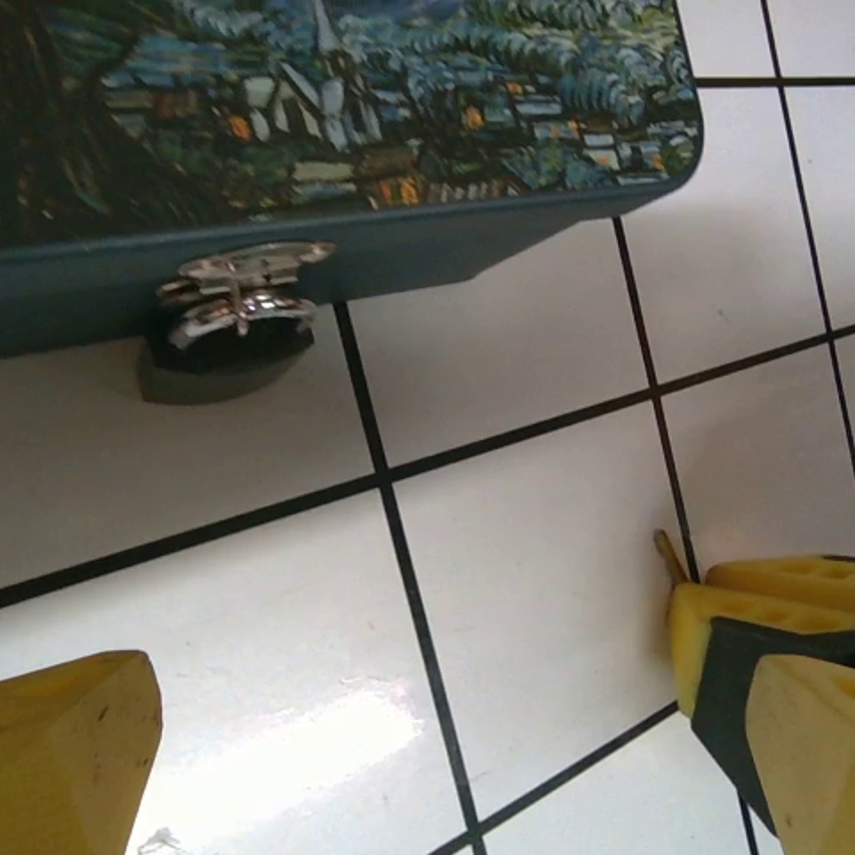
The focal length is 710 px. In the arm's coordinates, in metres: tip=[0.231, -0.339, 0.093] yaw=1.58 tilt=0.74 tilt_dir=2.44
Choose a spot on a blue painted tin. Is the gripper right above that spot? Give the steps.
Blue painted tin: pixel (323, 109)
Spot straight below the gripper: (268, 600)
Error right in the picture ~ -0.017 m, ignoring height (the point only appears right of the landing spot because of the viewpoint)
Error up in the picture ~ 0.077 m
Picture right, in the arm's axes = (cos(yaw), sin(yaw)) = (cos(1.58), sin(1.58)) = (-0.009, 1.000)
Picture up, in the arm's axes = (-sin(yaw), cos(yaw)) = (-1.000, -0.009)
Move = error right * picture right + error up * picture up = -0.017 * (-0.009, 1.000) + 0.077 * (-1.000, -0.009) = (-0.077, -0.018) m
Goal = tip + move = (0.231, -0.339) + (-0.077, -0.018) = (0.154, -0.357) m
Distance to move = sqrt((-0.077)**2 + (-0.018)**2) = 0.079 m
Lined up (within 0.02 m)? 0.079 >= 0.02, so no
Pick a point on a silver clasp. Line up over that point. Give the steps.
Silver clasp: pixel (243, 268)
Spot straight below the gripper: (268, 600)
Error right in the picture ~ -0.024 m
Error up in the picture ~ 0.057 m
Picture right, in the arm's axes = (cos(yaw), sin(yaw)) = (cos(1.58), sin(1.58)) = (-0.009, 1.000)
Picture up, in the arm's axes = (-sin(yaw), cos(yaw)) = (-1.000, -0.009)
Move = error right * picture right + error up * picture up = -0.024 * (-0.009, 1.000) + 0.057 * (-1.000, -0.009) = (-0.057, -0.025) m
Goal = tip + move = (0.231, -0.339) + (-0.057, -0.025) = (0.174, -0.364) m
Distance to move = sqrt((-0.057)**2 + (-0.025)**2) = 0.062 m
Lined up before moving (within 0.02 m)? 0.062 >= 0.02, so no
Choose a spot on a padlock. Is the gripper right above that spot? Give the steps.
Padlock: pixel (223, 366)
Spot straight below the gripper: (268, 600)
Error right in the picture ~ -0.019 m
Error up in the picture ~ 0.049 m
Picture right, in the arm's axes = (cos(yaw), sin(yaw)) = (cos(1.58), sin(1.58)) = (-0.009, 1.000)
Picture up, in the arm's axes = (-sin(yaw), cos(yaw)) = (-1.000, -0.009)
Move = error right * picture right + error up * picture up = -0.019 * (-0.009, 1.000) + 0.049 * (-1.000, -0.009) = (-0.049, -0.019) m
Goal = tip + move = (0.231, -0.339) + (-0.049, -0.019) = (0.182, -0.358) m
Distance to move = sqrt((-0.049)**2 + (-0.019)**2) = 0.053 m
Lined up (within 0.02 m)? 0.053 >= 0.02, so no
